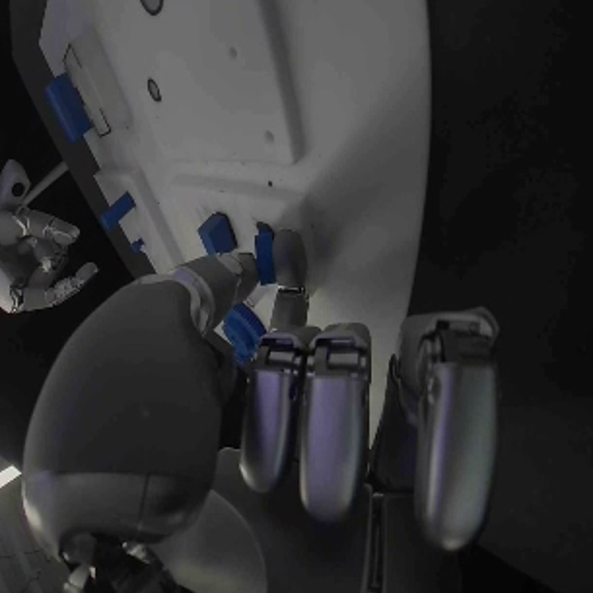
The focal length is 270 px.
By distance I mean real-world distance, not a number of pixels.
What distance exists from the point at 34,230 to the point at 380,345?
0.354 m

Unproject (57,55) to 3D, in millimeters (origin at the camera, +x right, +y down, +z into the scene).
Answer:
(-241, -218, 159)

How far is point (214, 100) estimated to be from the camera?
0.108 m

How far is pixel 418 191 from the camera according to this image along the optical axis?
93 millimetres

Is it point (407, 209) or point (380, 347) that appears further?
point (380, 347)

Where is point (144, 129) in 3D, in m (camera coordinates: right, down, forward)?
(-0.113, -0.108, 0.168)

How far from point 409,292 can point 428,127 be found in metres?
0.063

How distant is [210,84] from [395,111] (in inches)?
3.17

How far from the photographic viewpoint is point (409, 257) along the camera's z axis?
0.113 meters

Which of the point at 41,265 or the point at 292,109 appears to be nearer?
the point at 292,109

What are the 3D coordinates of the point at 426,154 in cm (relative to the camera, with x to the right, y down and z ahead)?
(4.7, -3.8, 8.3)

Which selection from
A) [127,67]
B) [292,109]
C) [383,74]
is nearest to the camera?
[383,74]

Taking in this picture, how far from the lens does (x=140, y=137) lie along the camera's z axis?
179 millimetres

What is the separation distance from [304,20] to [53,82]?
0.904 ft

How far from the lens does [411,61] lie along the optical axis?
0.068m

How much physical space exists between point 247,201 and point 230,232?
0.033 m

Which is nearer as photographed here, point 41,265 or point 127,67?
point 127,67

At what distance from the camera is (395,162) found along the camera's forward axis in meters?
0.092

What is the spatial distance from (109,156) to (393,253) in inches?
12.05

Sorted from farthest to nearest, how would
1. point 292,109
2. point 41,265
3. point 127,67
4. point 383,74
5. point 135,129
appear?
point 41,265 → point 135,129 → point 127,67 → point 292,109 → point 383,74

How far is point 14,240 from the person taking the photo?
0.621 feet

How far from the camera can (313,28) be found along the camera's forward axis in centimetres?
7.6

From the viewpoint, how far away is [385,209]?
0.107 m
